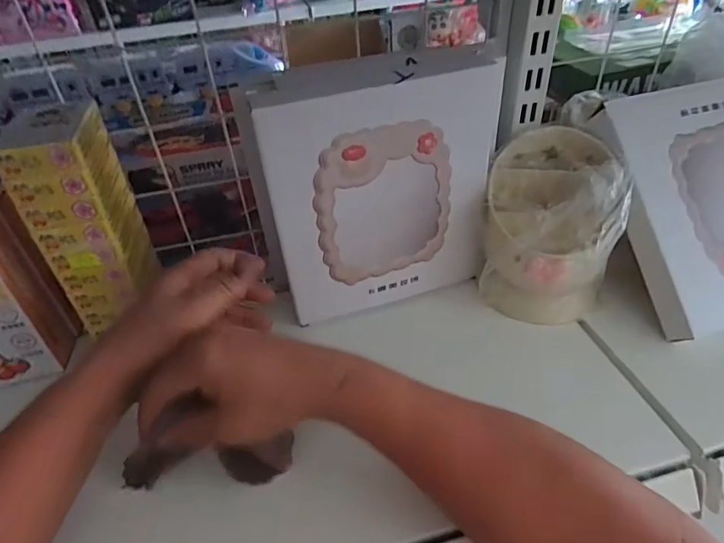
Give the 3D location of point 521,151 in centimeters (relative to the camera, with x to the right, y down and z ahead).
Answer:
(14.6, -11.0, 43.6)

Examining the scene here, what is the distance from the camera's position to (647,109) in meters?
0.429

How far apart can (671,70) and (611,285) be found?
219mm

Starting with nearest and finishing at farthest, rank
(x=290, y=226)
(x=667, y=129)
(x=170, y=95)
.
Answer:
(x=290, y=226) → (x=667, y=129) → (x=170, y=95)

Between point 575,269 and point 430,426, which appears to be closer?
point 430,426

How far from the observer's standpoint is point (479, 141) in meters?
0.388

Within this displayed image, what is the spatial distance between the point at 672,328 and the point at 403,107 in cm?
28.6

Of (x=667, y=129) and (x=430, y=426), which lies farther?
(x=667, y=129)

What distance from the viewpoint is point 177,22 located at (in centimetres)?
142.7

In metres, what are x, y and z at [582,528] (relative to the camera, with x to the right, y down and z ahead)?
(0.115, 0.135, 0.250)

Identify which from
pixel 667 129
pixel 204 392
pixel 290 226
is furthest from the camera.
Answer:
pixel 667 129

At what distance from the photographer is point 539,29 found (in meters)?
0.394

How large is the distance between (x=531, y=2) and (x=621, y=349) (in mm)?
302

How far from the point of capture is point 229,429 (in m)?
0.282

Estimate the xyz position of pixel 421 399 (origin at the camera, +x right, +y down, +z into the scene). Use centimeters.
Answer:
(3.6, 7.6, 28.5)

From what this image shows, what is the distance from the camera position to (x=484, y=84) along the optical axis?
35.0cm

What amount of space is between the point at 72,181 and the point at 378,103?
219mm

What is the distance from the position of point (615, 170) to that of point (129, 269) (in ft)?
1.329

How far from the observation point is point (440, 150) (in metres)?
0.381

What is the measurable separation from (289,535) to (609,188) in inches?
15.63

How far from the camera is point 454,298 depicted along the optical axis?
18.06 inches

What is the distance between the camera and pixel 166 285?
32.7 centimetres
